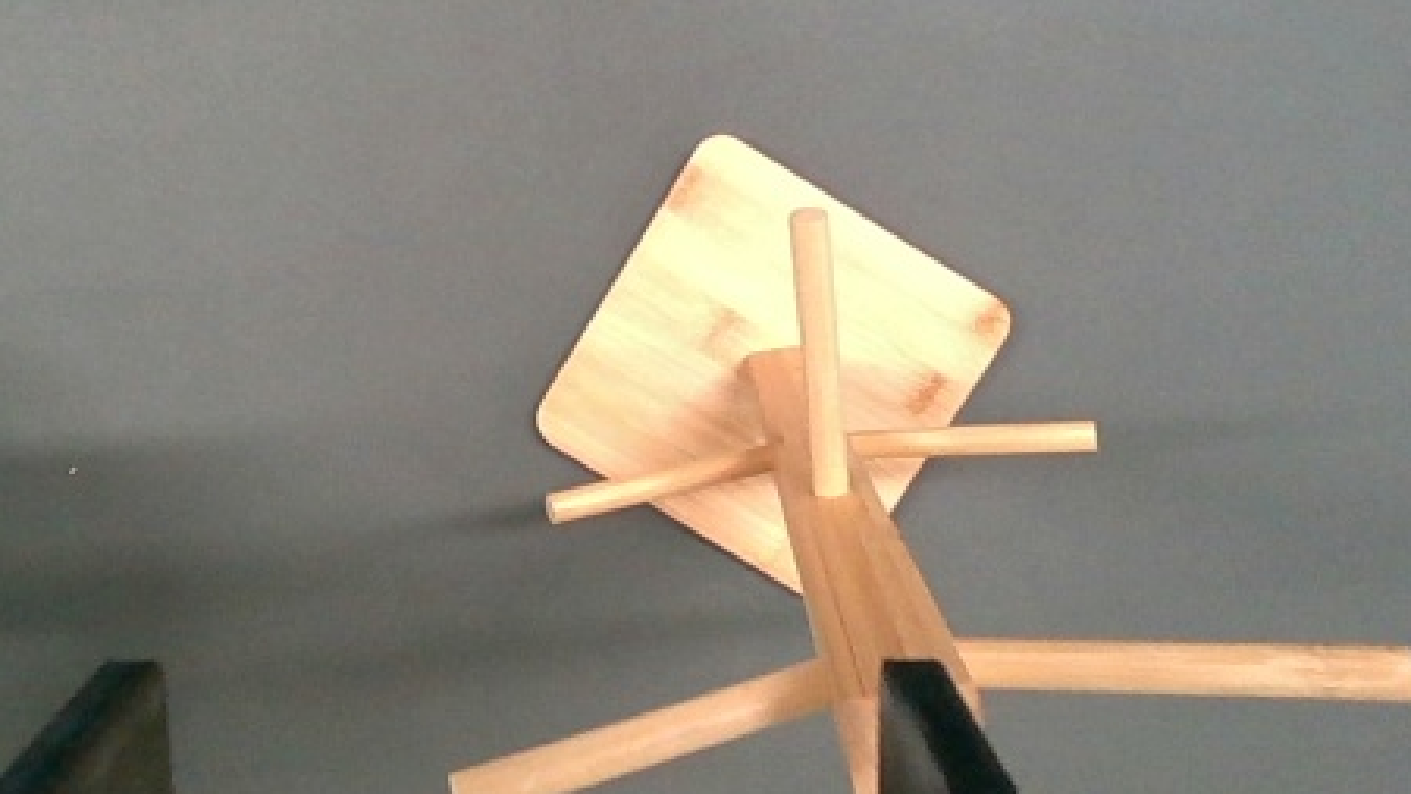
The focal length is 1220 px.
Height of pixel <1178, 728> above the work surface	0.0 inches.
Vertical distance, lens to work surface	21.9 inches.
